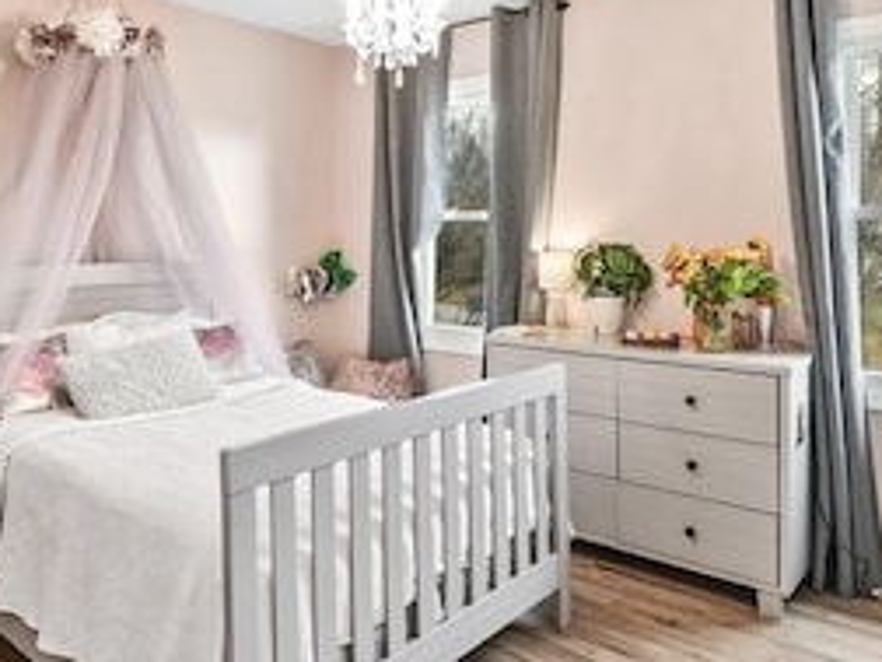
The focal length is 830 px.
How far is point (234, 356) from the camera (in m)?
3.53
